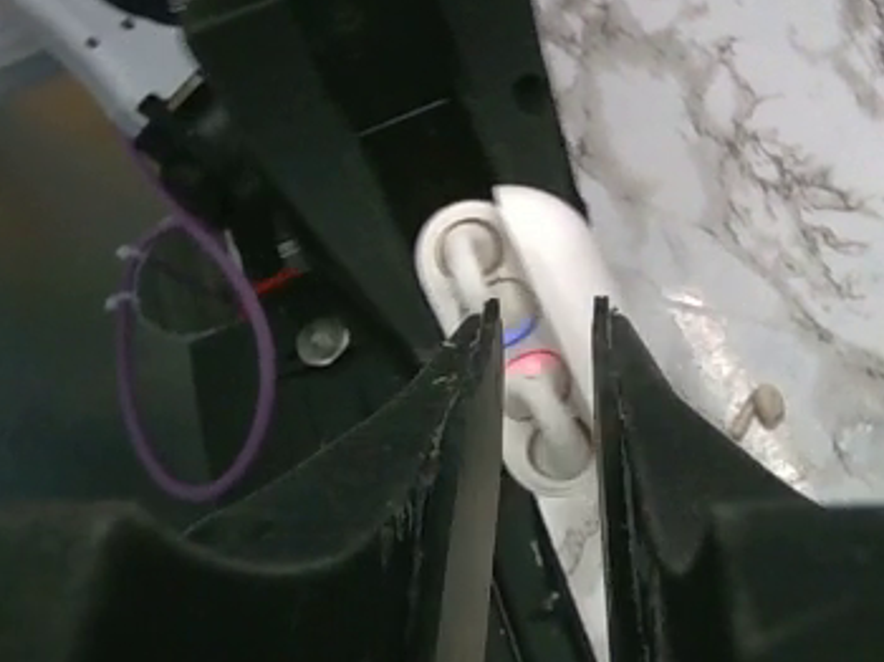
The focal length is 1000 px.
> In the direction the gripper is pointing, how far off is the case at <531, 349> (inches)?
1.1 in
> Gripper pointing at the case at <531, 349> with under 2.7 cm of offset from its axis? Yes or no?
no
